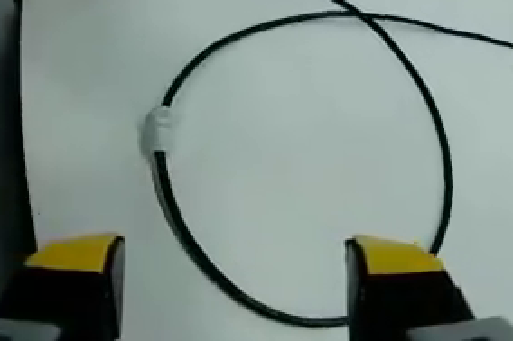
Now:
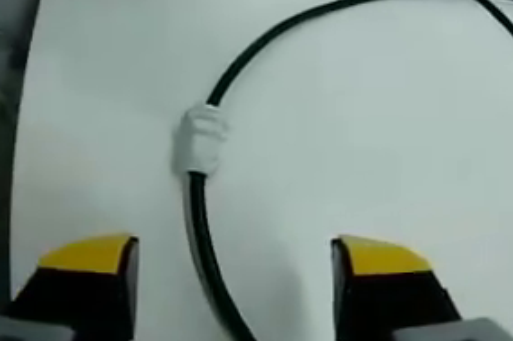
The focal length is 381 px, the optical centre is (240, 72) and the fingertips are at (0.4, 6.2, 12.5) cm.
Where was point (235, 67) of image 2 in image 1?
[182, 75]
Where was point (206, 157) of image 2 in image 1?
[167, 142]
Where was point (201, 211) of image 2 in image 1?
[165, 178]
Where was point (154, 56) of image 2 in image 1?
[118, 69]
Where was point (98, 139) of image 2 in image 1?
[84, 131]
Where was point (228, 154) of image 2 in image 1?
[181, 137]
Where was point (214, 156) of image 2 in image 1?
[171, 140]
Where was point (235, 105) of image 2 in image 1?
[182, 105]
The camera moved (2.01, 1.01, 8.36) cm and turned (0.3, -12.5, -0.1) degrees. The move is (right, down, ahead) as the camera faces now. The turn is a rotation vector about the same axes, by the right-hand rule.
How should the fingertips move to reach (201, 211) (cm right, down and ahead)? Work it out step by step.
In image 1: (165, 178)
Lens distortion: small
Corrected for the turn = (165, 178) rotated by (-0.3, 12.5, 0.1) degrees = (249, 178)
Parallax in x = 249 - 201 = 48 px
Pixels from centre = 249 - 240 = 9 px
Depth = (focal length * move right - pixels from centre * move ahead) / parallax = (381 * 2.01 - 9 * 8.36) / 48 = (765.81 - 75.24) / 48 = 690.57 / 48 = 14.4 cm
Right of the camera ~ -1.6 cm
Down from the camera ~ 5.6 cm
Offset = (right, down, depth) - fingertips = (-1.6, 5.6, 14.4) - (0.4, 6.2, 12.5) = (-2.0, -0.6, 1.9) cm
Between the fingers? no
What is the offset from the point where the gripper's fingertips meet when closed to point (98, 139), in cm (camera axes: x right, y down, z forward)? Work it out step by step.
In image 1: (84, 131)
Lens distortion: large, but it mostly cancels out here
Corrected for the turn = (84, 131) rotated by (-0.3, 12.5, 0.1) degrees = (174, 129)
Parallax in x = 174 - 98 = 76 px
Pixels from centre = 174 - 240 = -66 px
Depth = (focal length * move right - pixels from centre * move ahead) / parallax = (381 * 2.01 - (-66) * 8.36) / 76 = (765.81 - (-551.76)) / 76 = 1317.57 / 76 = 17.3 cm
Right of the camera ~ -6.9 cm
Down from the camera ~ 3.3 cm
Offset = (right, down, depth) - fingertips = (-6.9, 3.3, 17.3) - (0.4, 6.2, 12.5) = (-7.3, -2.9, 4.8) cm
Between the fingers? no
